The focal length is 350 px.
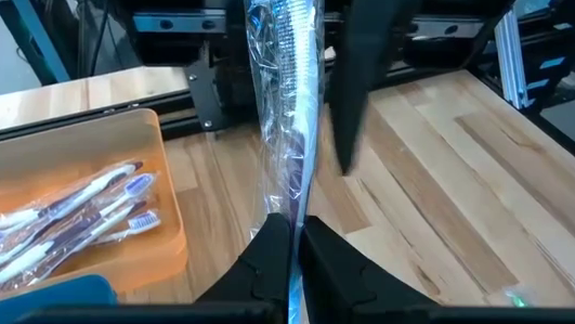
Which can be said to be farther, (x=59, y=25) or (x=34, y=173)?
(x=59, y=25)

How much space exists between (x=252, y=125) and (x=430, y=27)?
315 mm

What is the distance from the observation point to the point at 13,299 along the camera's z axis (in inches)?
9.53

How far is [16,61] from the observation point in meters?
2.091

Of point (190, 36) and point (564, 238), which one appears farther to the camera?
point (564, 238)

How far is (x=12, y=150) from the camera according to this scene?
1.209 ft

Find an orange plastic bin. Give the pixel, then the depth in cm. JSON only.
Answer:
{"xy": [158, 141], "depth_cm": 37.9}

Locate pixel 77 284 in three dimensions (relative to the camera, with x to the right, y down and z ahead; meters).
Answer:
(-0.161, 0.094, 0.254)

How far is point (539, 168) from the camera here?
436mm

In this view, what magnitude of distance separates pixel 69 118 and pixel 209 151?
20.6 centimetres

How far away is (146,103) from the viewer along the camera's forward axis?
0.479m

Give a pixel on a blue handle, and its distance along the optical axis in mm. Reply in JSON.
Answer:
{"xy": [306, 125], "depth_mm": 100}

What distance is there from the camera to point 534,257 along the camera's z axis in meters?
0.355

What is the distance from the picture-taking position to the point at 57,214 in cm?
34.1

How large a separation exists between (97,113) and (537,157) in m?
0.575

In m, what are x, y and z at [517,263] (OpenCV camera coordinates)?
(0.223, 0.100, 0.349)

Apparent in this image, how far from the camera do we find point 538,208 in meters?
0.396

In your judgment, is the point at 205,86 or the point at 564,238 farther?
the point at 205,86

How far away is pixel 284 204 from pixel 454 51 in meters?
0.158
